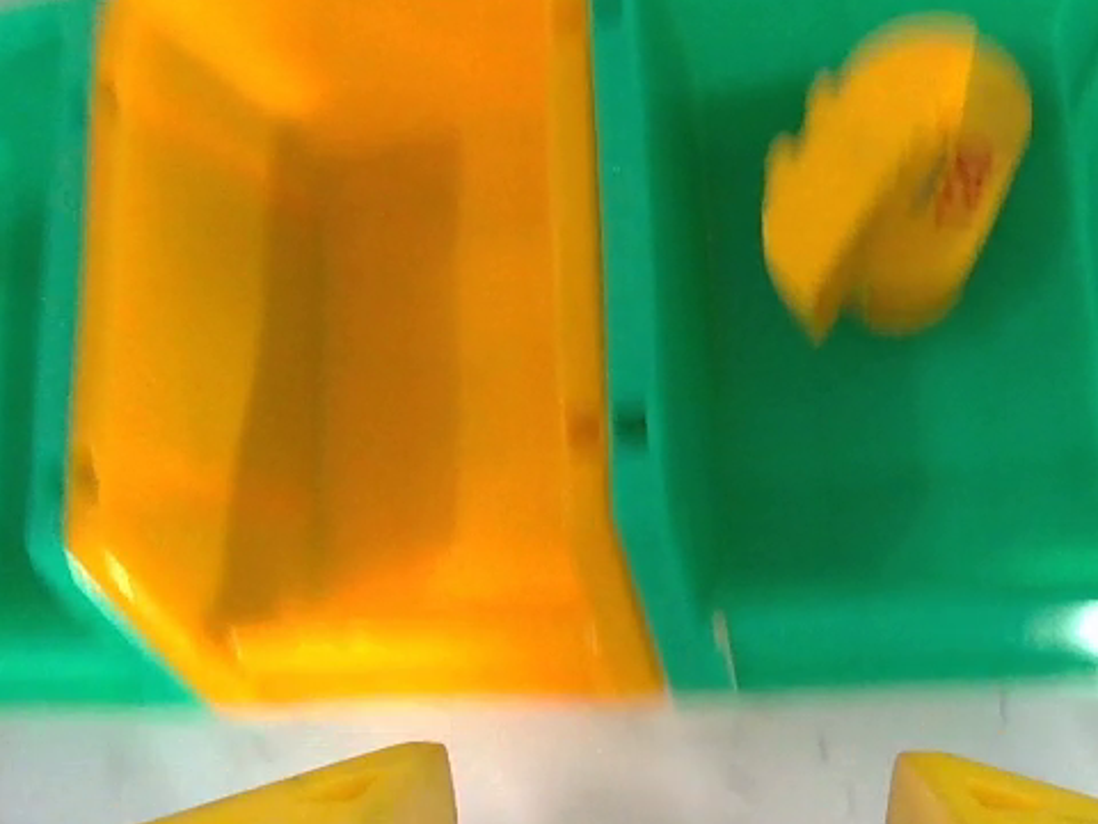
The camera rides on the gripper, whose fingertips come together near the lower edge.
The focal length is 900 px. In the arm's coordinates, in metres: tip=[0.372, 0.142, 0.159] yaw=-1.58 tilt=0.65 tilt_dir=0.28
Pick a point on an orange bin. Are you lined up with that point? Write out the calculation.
Orange bin: at (323, 305)
Going straight down, the gripper lands at: (782, 702)
Offset right in the picture ≈ -0.140 m
Offset up in the picture ≈ 0.113 m
Picture right, in the arm's axes = (cos(yaw), sin(yaw)) = (cos(-1.58), sin(-1.58)) = (-0.009, -1.000)
Picture up, in the arm's axes = (-sin(yaw), cos(yaw)) = (1.000, -0.009)
Move = offset right × picture right + offset up × picture up = -0.140 × (-0.009, -1.000) + 0.113 × (1.000, -0.009) = (0.114, 0.139) m
Target = tip + move = (0.372, 0.142) + (0.114, 0.139) = (0.486, 0.281) m
Length of the move = √(0.114² + 0.139²) = 0.180 m
Lined up (within 0.02 m)? 0.180 ≥ 0.02, so no
